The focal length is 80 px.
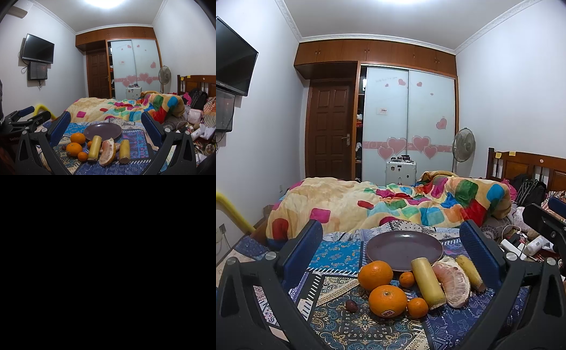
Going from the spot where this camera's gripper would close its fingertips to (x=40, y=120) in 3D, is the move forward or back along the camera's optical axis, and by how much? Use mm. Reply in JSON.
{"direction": "back", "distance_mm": 29}

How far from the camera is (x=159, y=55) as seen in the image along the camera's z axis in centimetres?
189.0

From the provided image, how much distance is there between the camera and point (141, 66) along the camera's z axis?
2.064 m

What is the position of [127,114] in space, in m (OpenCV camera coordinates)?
(0.193, 0.219, 0.680)

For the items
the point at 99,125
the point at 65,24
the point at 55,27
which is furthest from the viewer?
the point at 65,24

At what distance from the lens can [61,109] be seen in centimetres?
167.3

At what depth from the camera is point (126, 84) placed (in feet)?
7.244

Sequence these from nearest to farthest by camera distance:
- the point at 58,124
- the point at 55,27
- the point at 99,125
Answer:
the point at 58,124 < the point at 99,125 < the point at 55,27

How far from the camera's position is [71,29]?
1.922 m

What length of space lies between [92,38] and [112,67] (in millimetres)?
1113

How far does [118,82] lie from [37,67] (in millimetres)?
1941

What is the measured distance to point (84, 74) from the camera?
3.060 metres

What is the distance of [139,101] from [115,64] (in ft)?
4.568

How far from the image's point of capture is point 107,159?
19.0 centimetres

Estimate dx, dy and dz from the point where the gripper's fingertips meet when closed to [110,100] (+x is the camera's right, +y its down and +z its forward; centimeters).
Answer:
(7.1, 11.9, 108.1)

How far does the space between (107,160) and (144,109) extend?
672 mm

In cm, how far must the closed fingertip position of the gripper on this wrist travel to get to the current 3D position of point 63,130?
7.1

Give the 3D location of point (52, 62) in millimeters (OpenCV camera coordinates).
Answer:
(-1048, -535, 1326)

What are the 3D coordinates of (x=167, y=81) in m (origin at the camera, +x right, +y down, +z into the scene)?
(1.403, -0.180, 1.507)

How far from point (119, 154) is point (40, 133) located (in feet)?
0.858

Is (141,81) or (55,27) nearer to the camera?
(55,27)

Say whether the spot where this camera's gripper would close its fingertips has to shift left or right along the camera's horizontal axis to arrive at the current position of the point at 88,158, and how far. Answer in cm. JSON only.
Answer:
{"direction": "left", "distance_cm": 5.8}

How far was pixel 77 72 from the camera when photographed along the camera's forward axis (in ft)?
8.382

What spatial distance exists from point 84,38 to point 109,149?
2.829m

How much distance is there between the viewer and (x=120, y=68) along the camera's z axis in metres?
2.211

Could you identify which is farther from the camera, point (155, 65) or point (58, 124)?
point (155, 65)

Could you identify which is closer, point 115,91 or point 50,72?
point 50,72
